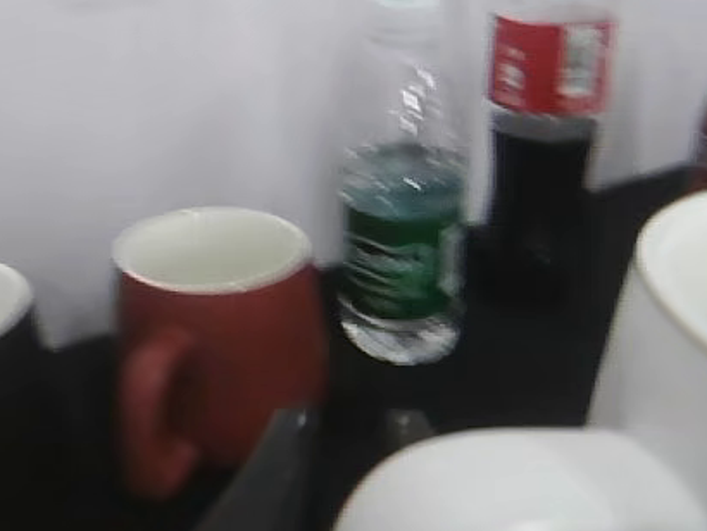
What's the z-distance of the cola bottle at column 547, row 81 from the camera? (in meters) About 0.409 m from the camera.
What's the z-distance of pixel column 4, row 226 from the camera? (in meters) About 0.388 m from the camera.
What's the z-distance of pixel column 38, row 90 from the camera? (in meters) About 0.376 m from the camera.
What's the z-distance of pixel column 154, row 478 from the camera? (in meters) About 0.293 m from the camera.
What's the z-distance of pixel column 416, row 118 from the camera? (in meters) About 0.376 m from the camera.
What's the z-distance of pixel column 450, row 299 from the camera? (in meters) About 0.404 m from the camera.
